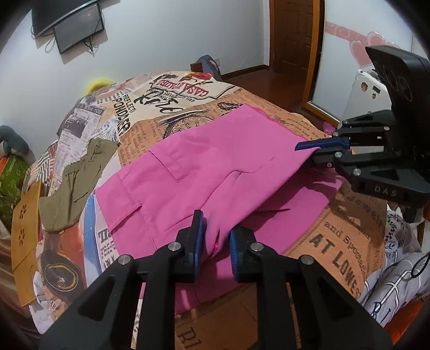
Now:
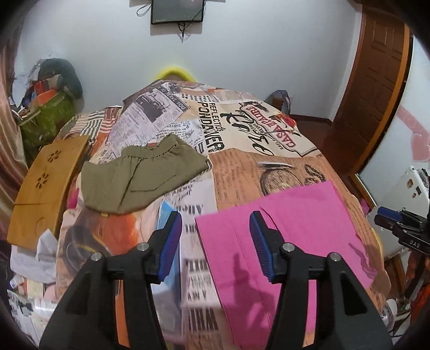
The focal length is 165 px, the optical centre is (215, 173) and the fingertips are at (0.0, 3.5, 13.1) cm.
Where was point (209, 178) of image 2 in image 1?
[115, 156]
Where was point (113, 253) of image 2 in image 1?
[72, 259]
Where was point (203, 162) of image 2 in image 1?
[115, 147]
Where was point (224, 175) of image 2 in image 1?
[127, 147]
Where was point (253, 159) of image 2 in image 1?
[154, 121]
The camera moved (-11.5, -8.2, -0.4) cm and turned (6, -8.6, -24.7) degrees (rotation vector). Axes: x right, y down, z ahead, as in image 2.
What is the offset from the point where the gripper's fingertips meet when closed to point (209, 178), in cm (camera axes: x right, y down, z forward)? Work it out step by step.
In image 1: (115, 156)
Lens distortion: too large to triangulate
Depth ≈ 31.0 cm
Right of the camera = (x - centre x) × depth / focal length = (209 - 215) × 31.0 / 165 = -1.1 cm
Down from the camera = (y - centre y) × depth / focal length = (178 - 173) × 31.0 / 165 = 0.9 cm
Offset = (right, down, depth) - fingertips = (-1.1, 0.9, 31.0) - (0.0, 3.5, 13.1) = (-1.1, -2.6, 17.9) cm
Between the fingers? no
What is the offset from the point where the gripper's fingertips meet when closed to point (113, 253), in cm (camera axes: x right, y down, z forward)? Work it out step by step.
In image 1: (72, 259)
Lens distortion: too large to triangulate
Depth ≈ 23.6 cm
Right of the camera ≈ -18.8 cm
Down from the camera ≈ 14.6 cm
Offset = (right, down, depth) - fingertips = (-18.8, 14.6, 23.6) - (0.0, 3.5, 13.1) = (-18.8, 11.1, 10.5) cm
Between the fingers? no
